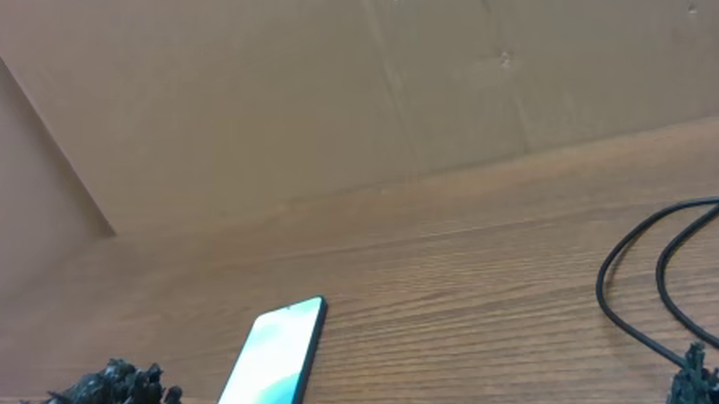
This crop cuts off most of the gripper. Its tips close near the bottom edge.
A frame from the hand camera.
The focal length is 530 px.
Tell me whether the phone at pixel (260, 403) is left or right of the end effector.
Answer: left
Give me the range from the camera to the phone at pixel (260, 403). I need it in inches. Just the number.
Answer: 16
how about the phone at pixel (260, 403), up or down from the gripper axis in the gripper cam?
Answer: down
